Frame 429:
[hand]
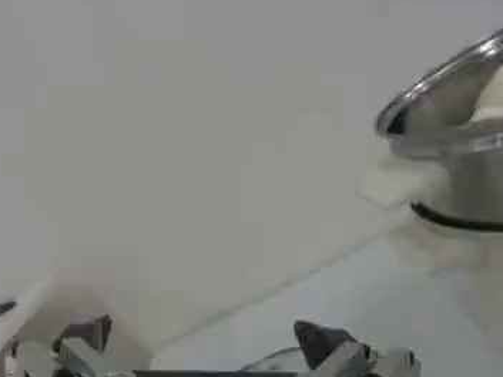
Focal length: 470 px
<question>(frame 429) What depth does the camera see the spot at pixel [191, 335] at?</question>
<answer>76 cm</answer>
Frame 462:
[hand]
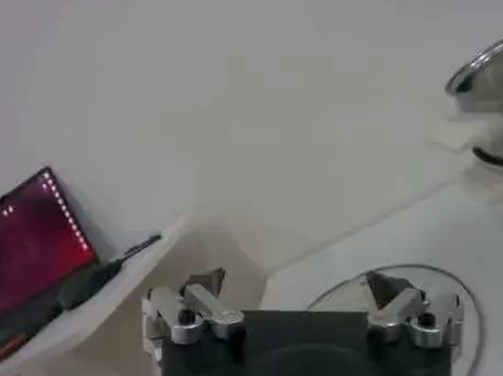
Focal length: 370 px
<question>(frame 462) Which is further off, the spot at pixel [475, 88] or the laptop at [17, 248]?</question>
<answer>the laptop at [17, 248]</answer>
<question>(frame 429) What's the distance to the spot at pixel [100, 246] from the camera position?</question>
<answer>73 cm</answer>
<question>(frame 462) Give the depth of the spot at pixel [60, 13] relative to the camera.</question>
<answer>73 cm</answer>
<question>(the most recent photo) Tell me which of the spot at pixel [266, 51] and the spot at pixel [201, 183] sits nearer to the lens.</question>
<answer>the spot at pixel [266, 51]</answer>
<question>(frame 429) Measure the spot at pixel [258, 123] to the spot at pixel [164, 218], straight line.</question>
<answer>20 cm</answer>
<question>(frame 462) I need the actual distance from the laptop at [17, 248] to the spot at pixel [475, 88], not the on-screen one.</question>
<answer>97 cm</answer>
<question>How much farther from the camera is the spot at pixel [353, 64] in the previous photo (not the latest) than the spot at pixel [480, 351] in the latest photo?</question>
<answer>34 cm</answer>
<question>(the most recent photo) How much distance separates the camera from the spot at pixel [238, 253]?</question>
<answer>81 cm</answer>
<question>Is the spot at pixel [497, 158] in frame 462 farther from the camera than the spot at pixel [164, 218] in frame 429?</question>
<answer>no</answer>
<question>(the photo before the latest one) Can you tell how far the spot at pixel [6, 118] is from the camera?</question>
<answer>68 cm</answer>
